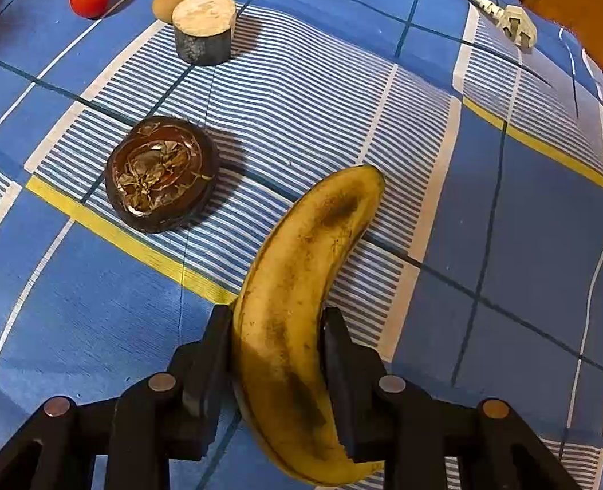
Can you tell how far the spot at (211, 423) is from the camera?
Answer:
Around 8cm
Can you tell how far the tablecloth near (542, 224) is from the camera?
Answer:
Around 17cm
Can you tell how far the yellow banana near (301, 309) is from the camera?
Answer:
Around 11cm
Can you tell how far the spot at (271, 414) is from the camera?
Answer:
Around 10cm
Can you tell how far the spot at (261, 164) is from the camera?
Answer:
Around 15cm
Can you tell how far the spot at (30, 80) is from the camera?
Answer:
Around 13cm
